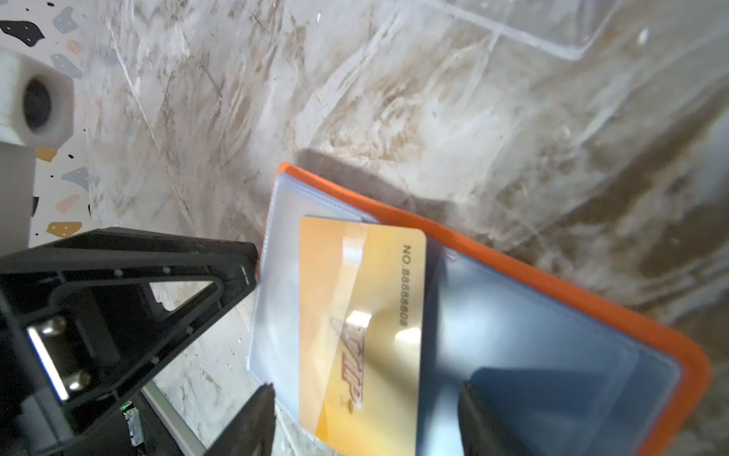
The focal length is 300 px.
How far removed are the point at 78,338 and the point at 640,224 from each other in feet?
0.599

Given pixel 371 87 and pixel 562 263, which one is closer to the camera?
pixel 562 263

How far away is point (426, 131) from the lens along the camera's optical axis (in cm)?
10.4

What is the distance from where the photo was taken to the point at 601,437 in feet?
0.243

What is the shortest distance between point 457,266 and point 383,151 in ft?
0.162

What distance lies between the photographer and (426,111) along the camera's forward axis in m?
0.104

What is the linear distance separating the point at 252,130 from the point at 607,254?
0.168 meters

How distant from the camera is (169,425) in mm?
285

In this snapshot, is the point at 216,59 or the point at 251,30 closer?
the point at 251,30

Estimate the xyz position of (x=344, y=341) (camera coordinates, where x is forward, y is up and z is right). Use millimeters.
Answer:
(114, -40, -7)

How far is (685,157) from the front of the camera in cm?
6.5

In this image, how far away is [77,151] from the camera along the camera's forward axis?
50.3 centimetres

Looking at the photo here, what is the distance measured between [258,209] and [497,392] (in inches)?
5.59

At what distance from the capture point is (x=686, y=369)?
0.066 m

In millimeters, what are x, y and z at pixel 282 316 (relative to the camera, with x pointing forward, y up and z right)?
(143, -39, -38)

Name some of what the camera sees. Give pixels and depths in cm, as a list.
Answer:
- gold card [362, 348]: 10.8 cm
- open card holder [549, 282]: 8.3 cm
- bench [408, 99]: 10.8 cm

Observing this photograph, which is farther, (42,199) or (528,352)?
(42,199)

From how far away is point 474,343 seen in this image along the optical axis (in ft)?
0.303
